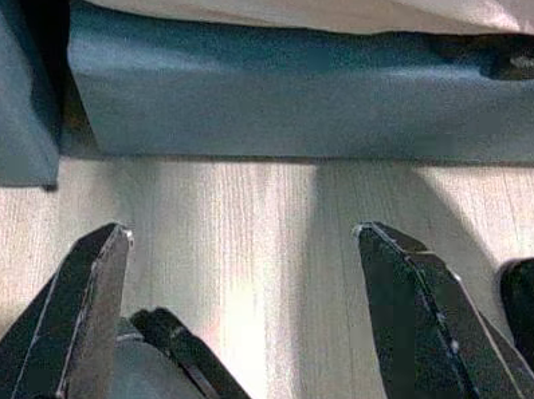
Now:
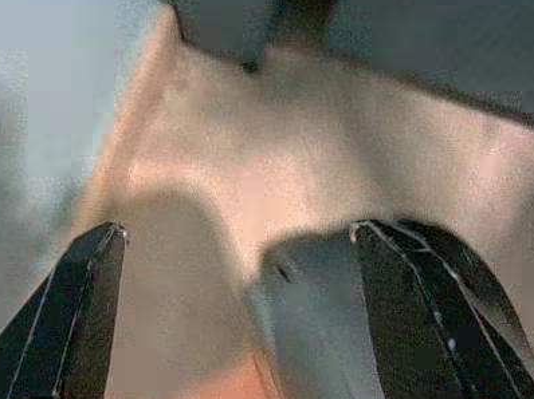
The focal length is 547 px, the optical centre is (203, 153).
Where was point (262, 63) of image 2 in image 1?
[59, 179]
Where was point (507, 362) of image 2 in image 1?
on the gripper
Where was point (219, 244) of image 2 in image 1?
hidden
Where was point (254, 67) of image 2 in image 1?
[52, 185]
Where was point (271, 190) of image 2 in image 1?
hidden
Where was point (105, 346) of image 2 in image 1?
on the gripper
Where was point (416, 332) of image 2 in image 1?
on the gripper
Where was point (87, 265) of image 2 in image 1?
on the gripper
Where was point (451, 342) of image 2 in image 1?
on the gripper
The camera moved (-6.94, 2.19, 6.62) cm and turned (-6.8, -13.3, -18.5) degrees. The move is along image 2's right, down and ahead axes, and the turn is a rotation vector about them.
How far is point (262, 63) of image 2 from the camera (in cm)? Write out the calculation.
Match in image 1: (59, 179)
Lens distortion: small
With the camera's turn undone = (59, 179) rotated by (6.8, 13.3, 18.5) degrees = (196, 89)
Parallax in x = 196 - 262 = -66 px
Pixels from centre = 196 - 203 = -7 px
Depth = (focal length * move right - pixels from centre * move ahead) / parallax = (547 * (-6.94) - (-7) * 6.62) / (-66) = (-3796.18 - (-46.34)) / (-66) = -3749.84 / (-66) = 56.8 cm
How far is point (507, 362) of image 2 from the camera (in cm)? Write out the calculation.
Match in image 1: it moves with the camera, so can't triangulate
Estimated depth ~ 7.2 cm
